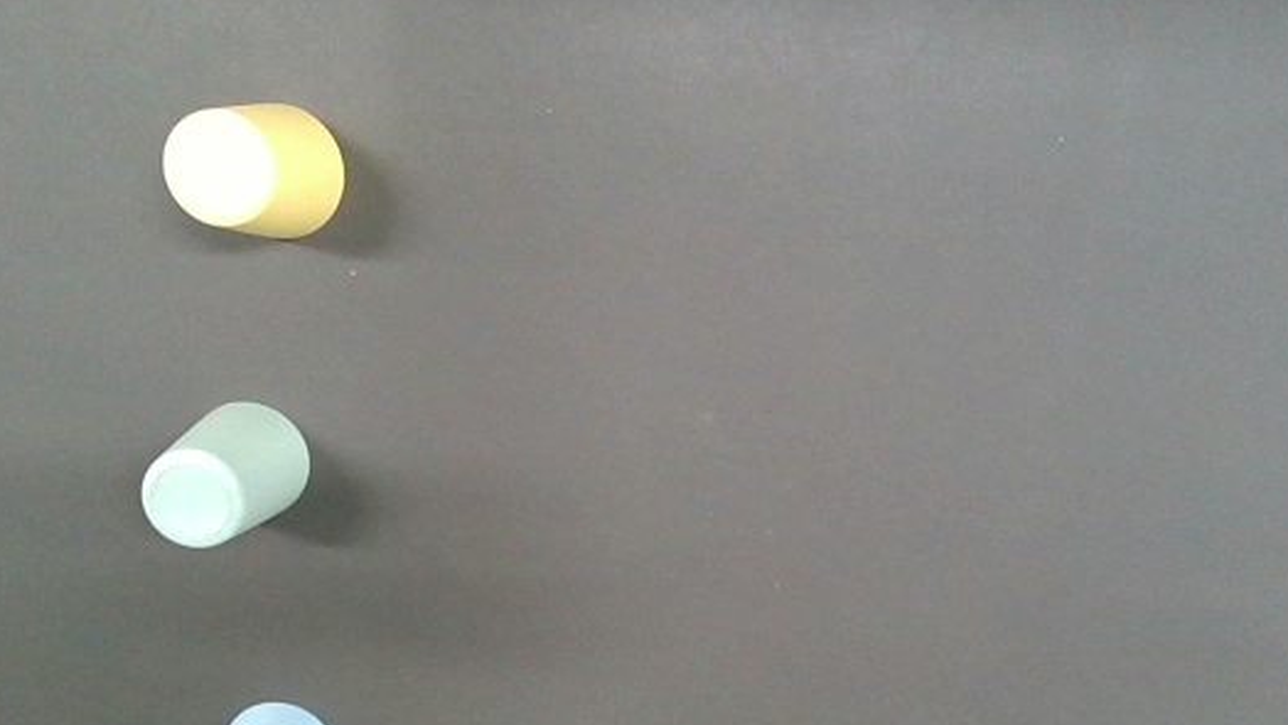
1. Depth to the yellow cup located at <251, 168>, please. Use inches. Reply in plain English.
The yellow cup located at <251, 168> is at a depth of 18.5 inches.
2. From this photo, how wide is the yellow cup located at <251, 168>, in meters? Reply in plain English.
A gripper closing on the yellow cup located at <251, 168> needs an opening of about 0.065 meters.
